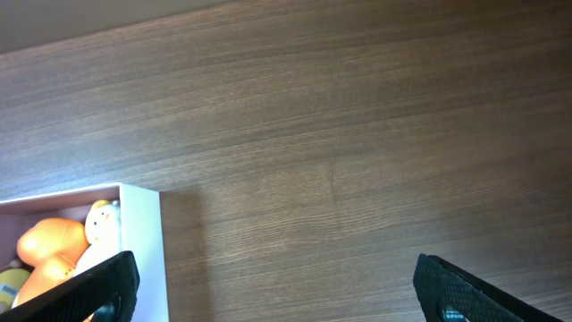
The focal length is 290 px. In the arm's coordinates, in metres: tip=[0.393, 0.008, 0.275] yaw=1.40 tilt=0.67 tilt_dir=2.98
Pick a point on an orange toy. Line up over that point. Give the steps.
Orange toy: at (52, 245)
Spot straight below the gripper: (285, 240)
Error right in the image ≈ -0.266 m
Error up in the image ≈ -0.007 m
Image right, in the arm's axes = (cos(yaw), sin(yaw)) = (cos(1.40), sin(1.40)) = (0.170, 0.985)
Image up, in the arm's axes = (-sin(yaw), cos(yaw)) = (-0.985, 0.170)
Move = error right * image right + error up * image up = -0.266 * (0.170, 0.985) + (-0.007) * (-0.985, 0.170) = (-0.038, -0.263) m
New position = tip + move = (0.393, 0.008) + (-0.038, -0.263) = (0.355, -0.255) m
Distance to move = sqrt((-0.038)^2 + (-0.263)^2) = 0.266 m
Lined up to begin with (within 0.02 m)? 0.266 >= 0.02, so no
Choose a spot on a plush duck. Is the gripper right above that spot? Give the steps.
Plush duck: at (104, 216)
Spot straight below the gripper: (285, 240)
Error right in the image ≈ -0.223 m
Error up in the image ≈ 0.027 m
Image right, in the arm's axes = (cos(yaw), sin(yaw)) = (cos(1.40), sin(1.40)) = (0.170, 0.985)
Image up, in the arm's axes = (-sin(yaw), cos(yaw)) = (-0.985, 0.170)
Move = error right * image right + error up * image up = -0.223 * (0.170, 0.985) + 0.027 * (-0.985, 0.170) = (-0.065, -0.215) m
New position = tip + move = (0.393, 0.008) + (-0.065, -0.215) = (0.328, -0.207) m
Distance to move = sqrt((-0.065)^2 + (-0.215)^2) = 0.225 m
Lined up (within 0.02 m)? 0.225 >= 0.02, so no
